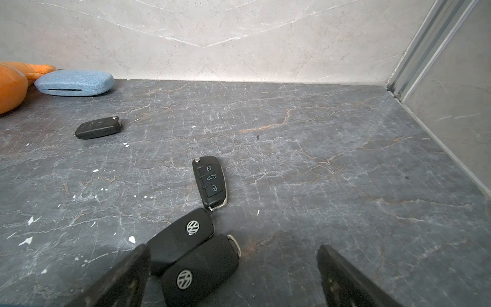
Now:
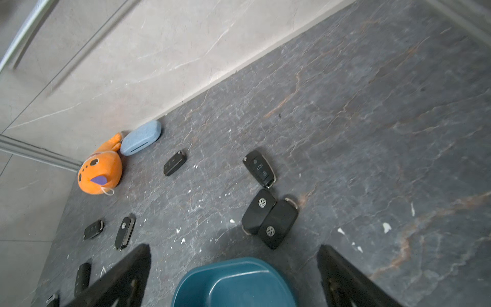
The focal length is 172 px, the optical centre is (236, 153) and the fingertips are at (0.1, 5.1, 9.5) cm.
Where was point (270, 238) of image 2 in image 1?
[177, 293]
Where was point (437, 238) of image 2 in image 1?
out of view
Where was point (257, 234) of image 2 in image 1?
[160, 276]
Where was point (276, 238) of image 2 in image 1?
[188, 296]
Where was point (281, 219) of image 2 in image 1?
[209, 265]
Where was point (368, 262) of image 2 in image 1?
out of view
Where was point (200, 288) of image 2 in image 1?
out of view
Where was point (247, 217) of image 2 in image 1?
[159, 242]
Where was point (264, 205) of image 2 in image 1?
[194, 232]
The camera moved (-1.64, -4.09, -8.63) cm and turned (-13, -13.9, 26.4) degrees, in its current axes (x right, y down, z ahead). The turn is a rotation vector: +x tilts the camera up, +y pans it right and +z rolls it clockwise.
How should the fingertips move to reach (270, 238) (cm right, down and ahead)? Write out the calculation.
Same point in image 1: (177, 293)
Lens distortion: small
Corrected for the turn = (177, 293) rotated by (13, 13.9, -26.4) degrees = (274, 238)
Disparity in x = 274 - 270 = 4 px, too small to triangulate
Depth by eye ≈ 24.6 cm
Right of the camera ≈ 4.8 cm
Down from the camera ≈ 11.3 cm
From the fingertips = (right, down, depth) - fingertips = (4.8, 11.3, 24.6) - (0.1, 5.1, 9.5) = (4.7, 6.2, 15.1) cm
Would the fingertips close on that exact spot? no
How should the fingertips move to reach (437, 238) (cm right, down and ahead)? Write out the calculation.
Same point in image 1: out of view, so can't triangulate
Depth by eye ≈ 18.2 cm
Right of the camera ≈ 21.3 cm
Down from the camera ≈ 8.3 cm
From the fingertips = (right, down, depth) - fingertips = (21.3, 8.3, 18.2) - (0.1, 5.1, 9.5) = (21.2, 3.2, 8.7) cm
Would the fingertips close on that exact spot? no
